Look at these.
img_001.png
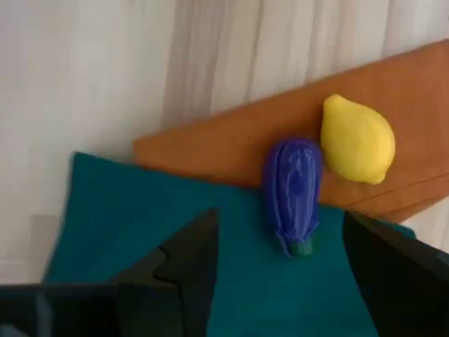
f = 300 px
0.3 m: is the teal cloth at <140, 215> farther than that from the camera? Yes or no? No
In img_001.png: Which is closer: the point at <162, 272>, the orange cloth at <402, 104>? The point at <162, 272>
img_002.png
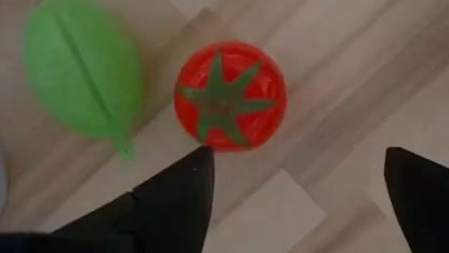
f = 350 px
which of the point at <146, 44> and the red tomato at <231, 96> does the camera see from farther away The point at <146, 44>
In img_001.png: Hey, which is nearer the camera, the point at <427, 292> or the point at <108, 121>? The point at <427, 292>
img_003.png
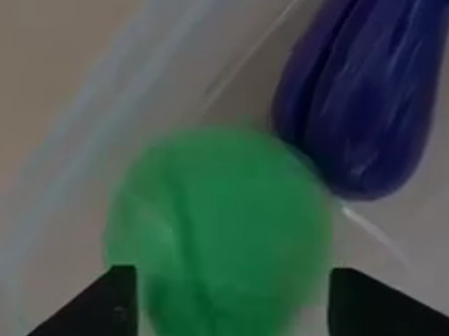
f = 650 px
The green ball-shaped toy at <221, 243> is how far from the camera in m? About 0.117 m
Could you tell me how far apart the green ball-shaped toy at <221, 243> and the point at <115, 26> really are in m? About 0.077 m
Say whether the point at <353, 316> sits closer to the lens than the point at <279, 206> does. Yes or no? Yes
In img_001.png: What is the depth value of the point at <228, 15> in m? About 0.187 m
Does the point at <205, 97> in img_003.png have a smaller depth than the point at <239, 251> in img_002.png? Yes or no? Yes
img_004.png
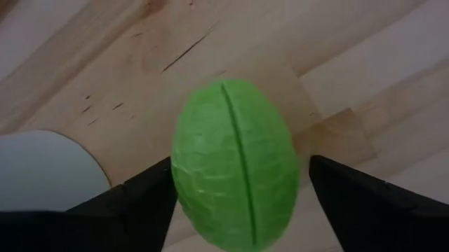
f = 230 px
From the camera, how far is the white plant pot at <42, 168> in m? About 0.111 m
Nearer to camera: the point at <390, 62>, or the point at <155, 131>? The point at <390, 62>
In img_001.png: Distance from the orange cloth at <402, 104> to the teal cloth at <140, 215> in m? About 0.191 m
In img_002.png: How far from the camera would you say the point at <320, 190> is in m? About 0.208 m
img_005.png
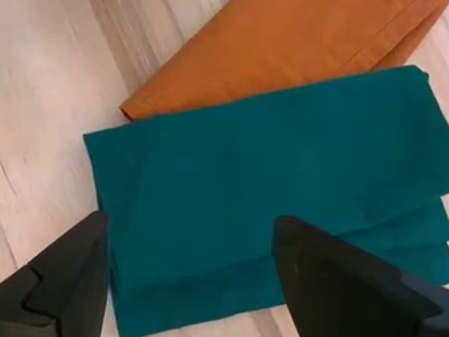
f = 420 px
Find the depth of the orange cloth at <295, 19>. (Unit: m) About 0.311 m
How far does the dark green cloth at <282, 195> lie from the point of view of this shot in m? About 0.283 m
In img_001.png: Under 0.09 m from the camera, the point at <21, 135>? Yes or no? No
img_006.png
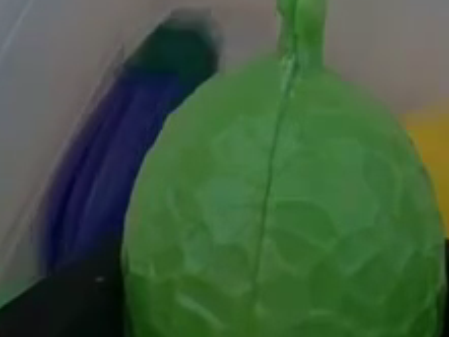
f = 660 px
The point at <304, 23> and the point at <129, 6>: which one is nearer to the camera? The point at <304, 23>
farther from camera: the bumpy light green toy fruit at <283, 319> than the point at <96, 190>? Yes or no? No
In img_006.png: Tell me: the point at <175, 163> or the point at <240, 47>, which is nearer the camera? The point at <175, 163>
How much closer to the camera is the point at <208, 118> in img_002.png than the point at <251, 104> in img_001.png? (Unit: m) 0.029 m
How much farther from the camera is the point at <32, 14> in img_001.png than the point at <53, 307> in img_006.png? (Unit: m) 0.088 m
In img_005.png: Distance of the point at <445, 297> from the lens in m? About 0.075 m
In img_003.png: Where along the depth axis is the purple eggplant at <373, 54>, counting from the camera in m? About 0.139 m
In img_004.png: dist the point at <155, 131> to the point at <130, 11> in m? About 0.062 m
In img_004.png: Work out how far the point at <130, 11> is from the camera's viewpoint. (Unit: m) About 0.112 m
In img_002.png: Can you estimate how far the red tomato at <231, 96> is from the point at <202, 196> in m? About 0.068 m
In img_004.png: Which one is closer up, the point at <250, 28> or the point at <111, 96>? The point at <250, 28>
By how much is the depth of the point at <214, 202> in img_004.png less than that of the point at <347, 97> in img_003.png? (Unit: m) 0.062 m
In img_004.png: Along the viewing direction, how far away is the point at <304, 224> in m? About 0.116 m
